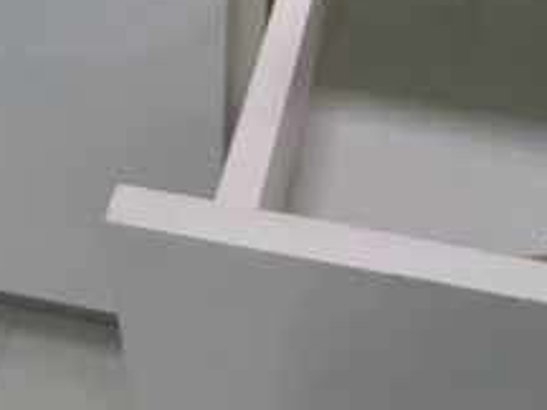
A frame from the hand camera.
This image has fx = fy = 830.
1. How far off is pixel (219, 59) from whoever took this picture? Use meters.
0.487
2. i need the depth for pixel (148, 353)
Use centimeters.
32.1
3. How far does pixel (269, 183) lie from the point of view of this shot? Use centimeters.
37.6
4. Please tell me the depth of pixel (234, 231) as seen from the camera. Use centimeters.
25.9
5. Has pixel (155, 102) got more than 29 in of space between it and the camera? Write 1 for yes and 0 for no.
0
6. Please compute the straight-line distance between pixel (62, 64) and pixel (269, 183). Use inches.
7.9
